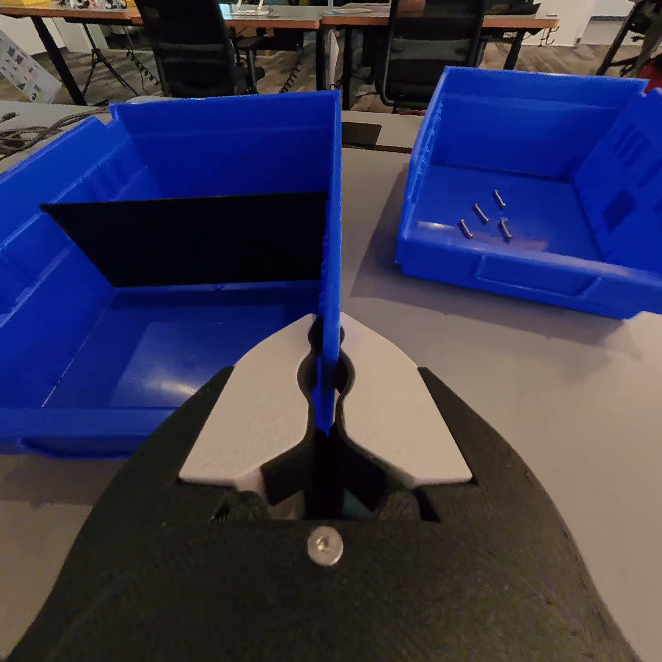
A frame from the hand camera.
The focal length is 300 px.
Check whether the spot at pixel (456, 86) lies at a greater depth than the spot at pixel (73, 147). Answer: yep
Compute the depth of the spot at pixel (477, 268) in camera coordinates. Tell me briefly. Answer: About 9.2 inches.
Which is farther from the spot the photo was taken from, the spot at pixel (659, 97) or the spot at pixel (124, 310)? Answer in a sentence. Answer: It would be the spot at pixel (659, 97).
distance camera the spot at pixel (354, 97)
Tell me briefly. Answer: Approximately 122.6 inches.
